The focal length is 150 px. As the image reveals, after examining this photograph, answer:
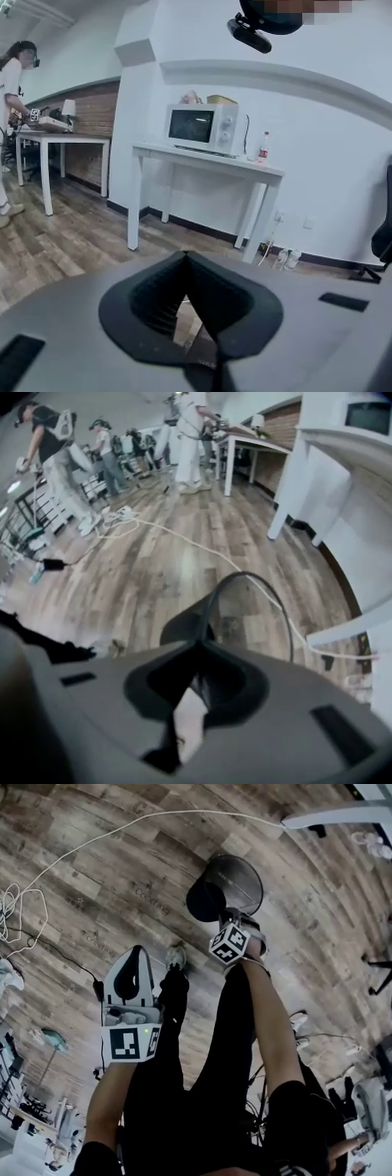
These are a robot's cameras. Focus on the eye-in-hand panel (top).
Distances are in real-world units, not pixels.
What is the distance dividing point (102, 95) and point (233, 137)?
184.6cm

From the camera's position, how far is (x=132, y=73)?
41.51 inches

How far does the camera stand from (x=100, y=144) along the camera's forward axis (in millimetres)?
1604

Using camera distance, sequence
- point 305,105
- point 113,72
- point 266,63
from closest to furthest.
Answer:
point 266,63
point 305,105
point 113,72

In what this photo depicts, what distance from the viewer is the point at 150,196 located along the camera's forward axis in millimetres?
1518

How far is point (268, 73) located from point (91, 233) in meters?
1.930

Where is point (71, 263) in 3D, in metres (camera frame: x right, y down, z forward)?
(-0.772, 0.452, 0.745)

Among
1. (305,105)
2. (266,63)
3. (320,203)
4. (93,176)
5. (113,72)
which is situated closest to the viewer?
(266,63)

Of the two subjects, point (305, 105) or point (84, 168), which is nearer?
point (305, 105)

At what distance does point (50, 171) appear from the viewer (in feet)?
7.026

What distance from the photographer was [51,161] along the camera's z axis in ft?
7.008

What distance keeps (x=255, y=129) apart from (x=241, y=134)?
430mm

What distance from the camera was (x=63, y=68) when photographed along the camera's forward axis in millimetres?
1389

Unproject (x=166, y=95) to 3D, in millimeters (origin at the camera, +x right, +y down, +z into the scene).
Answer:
(-260, -934, 1200)

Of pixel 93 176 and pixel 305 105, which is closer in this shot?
pixel 305 105

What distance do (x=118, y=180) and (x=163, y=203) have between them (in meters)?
0.501

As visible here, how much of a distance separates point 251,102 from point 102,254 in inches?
62.45

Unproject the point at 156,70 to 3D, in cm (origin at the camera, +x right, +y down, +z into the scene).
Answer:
(-32.9, -107.4, 100.7)

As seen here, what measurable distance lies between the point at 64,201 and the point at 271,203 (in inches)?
77.04

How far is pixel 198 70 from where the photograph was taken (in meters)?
1.057

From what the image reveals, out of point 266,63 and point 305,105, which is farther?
point 305,105

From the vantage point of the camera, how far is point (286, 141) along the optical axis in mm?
1028

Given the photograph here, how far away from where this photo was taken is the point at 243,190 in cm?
121.8
